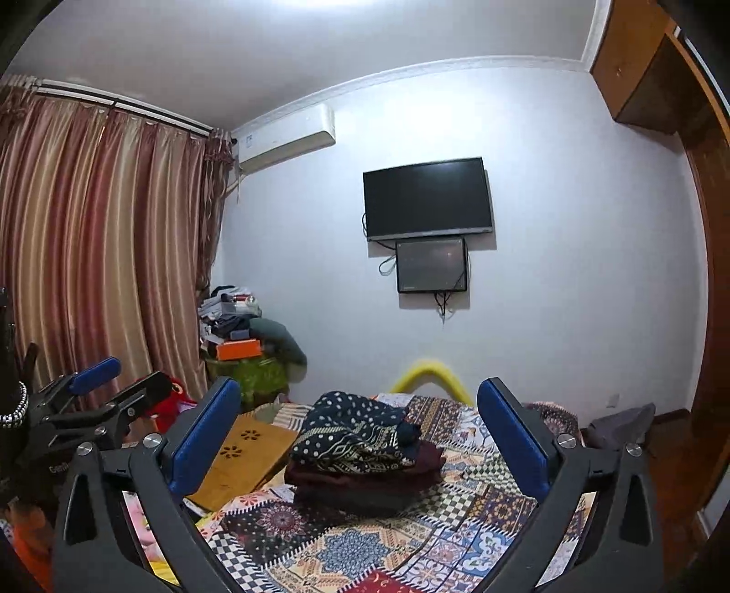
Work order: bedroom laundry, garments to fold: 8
Along the camera's viewing axis, how much farther is the spot at pixel 409,268 than the point @ 247,452? Measure in inches. Roughly is fine.
28 in
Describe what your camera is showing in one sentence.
My gripper's two blue-padded jaws are in front of a bed with a patchwork-patterned cover and a stack of folded dark fabric, in a room with striped curtains and a wall-mounted screen.
depth of the spot at pixel 404,440
Measure in inches. Roughly is fine.
16 in
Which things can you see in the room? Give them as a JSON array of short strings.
["striped curtains", "air conditioner", "wall-mounted screens", "bed with patchwork-patterned cover", "stack of folded dark fabric", "yellow curved object", "orange box", "pile of belongings", "wooden cabinet"]
Give the depth of the navy garment @ 356,434 relative to the camera. Measure in inches. Roughly is fine.
17 in
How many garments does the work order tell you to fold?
The work order says to fold 8 garments.
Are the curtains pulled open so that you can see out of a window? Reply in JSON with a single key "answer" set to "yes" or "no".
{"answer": "no"}
